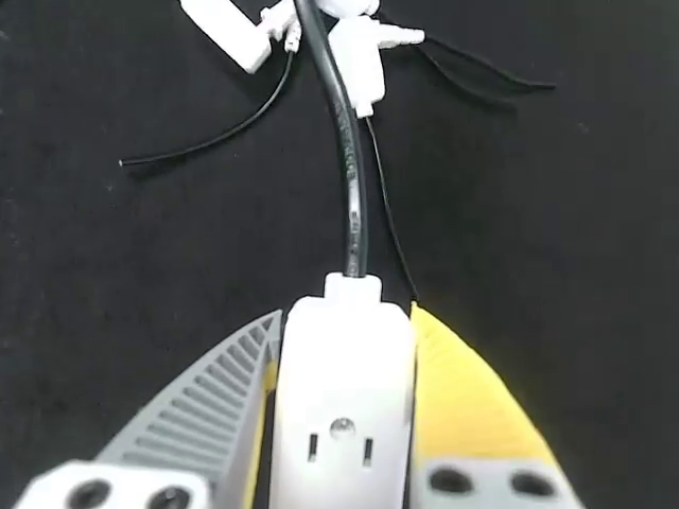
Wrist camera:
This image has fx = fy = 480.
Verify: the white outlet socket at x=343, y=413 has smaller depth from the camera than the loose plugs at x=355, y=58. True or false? true
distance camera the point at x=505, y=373 36.6 cm
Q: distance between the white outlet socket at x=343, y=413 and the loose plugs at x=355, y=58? 25.3 cm
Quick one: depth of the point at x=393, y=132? 33.4 cm
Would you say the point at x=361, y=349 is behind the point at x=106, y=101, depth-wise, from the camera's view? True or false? false
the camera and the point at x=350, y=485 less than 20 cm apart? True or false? true
